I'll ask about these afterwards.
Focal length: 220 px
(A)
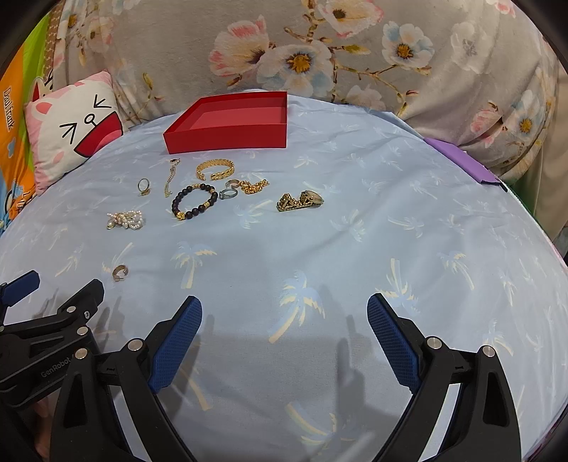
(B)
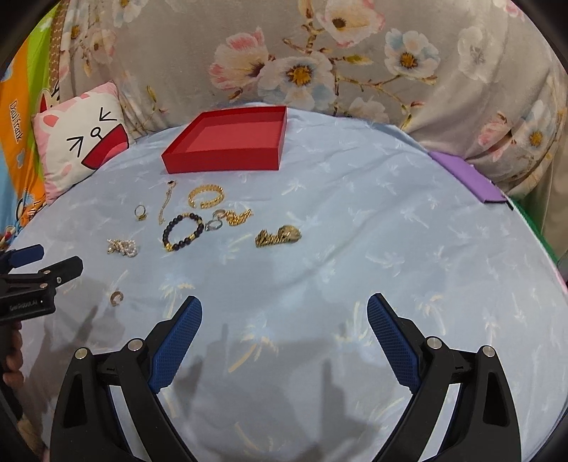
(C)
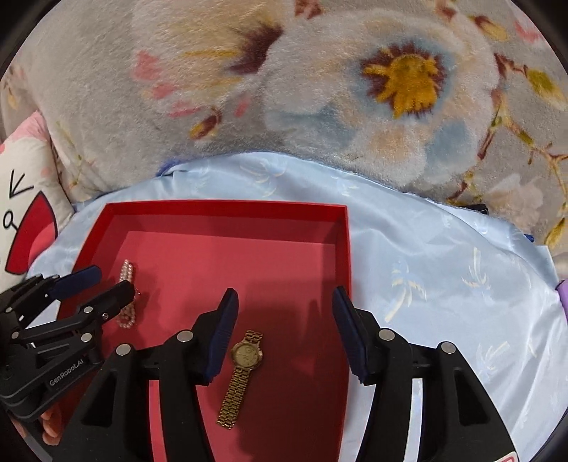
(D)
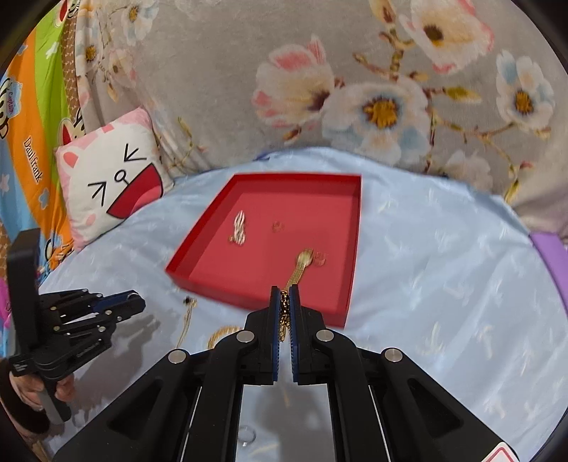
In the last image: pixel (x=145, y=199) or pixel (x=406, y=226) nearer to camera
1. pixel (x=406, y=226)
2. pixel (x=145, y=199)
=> 1
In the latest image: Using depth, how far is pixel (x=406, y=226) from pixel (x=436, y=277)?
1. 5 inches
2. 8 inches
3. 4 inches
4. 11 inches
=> 3
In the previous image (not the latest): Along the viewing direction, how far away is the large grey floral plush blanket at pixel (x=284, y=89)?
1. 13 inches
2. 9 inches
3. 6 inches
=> 3
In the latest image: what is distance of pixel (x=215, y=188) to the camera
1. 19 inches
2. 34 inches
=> 1
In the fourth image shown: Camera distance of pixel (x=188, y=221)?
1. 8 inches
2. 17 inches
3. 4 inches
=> 2
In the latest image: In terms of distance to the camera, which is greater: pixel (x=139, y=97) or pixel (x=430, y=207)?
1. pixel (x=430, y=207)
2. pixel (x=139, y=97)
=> 2
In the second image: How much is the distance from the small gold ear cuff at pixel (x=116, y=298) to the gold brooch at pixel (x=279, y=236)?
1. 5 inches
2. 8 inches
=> 2
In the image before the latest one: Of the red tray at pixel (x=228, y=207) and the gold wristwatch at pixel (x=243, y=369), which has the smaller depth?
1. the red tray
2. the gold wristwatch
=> 2
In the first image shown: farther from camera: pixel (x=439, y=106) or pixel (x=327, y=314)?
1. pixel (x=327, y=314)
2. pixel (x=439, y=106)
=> 2
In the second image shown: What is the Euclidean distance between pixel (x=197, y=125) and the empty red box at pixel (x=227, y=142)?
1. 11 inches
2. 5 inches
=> 2
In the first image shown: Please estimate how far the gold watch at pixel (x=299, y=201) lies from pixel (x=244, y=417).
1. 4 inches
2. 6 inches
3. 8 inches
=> 3
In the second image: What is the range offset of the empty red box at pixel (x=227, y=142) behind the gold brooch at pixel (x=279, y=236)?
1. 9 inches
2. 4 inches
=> 1
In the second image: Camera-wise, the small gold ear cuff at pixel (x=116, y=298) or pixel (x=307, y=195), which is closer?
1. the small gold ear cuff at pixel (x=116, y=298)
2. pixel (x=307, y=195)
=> 1
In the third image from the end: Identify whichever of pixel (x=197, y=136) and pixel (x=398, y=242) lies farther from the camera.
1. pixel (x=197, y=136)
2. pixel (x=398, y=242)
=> 1
